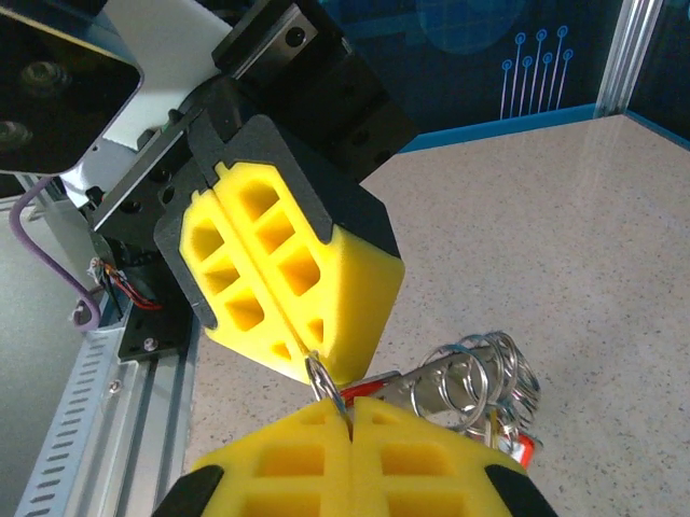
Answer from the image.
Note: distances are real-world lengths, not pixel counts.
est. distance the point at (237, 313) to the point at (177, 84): 8 cm.
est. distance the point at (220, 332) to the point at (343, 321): 4 cm.
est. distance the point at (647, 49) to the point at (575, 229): 44 cm.
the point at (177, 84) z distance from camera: 13 cm.
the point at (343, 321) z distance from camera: 10 cm.
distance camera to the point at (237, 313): 12 cm.
